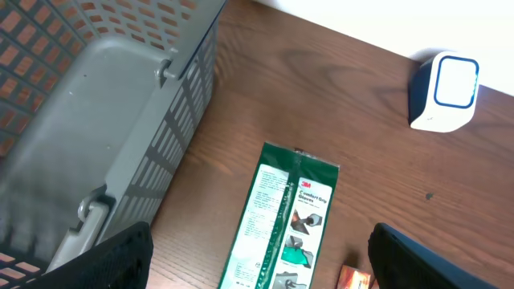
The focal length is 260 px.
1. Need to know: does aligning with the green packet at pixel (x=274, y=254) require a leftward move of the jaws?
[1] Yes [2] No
2
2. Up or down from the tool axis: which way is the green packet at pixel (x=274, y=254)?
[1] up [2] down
2
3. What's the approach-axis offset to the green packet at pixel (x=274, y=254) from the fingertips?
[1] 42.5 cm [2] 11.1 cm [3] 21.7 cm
3
